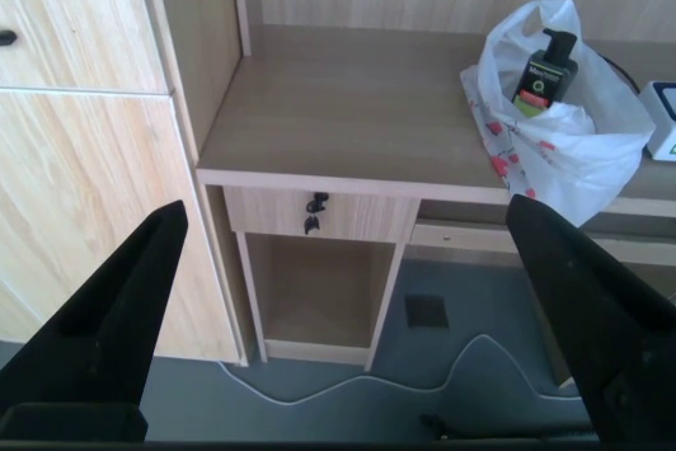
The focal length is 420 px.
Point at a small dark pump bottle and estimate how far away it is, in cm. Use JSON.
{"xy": [550, 70], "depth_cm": 58.9}
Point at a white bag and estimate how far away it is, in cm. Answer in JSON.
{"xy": [567, 151], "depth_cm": 48.4}
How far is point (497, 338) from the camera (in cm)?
112.9
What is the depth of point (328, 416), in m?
1.006
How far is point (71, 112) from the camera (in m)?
0.508
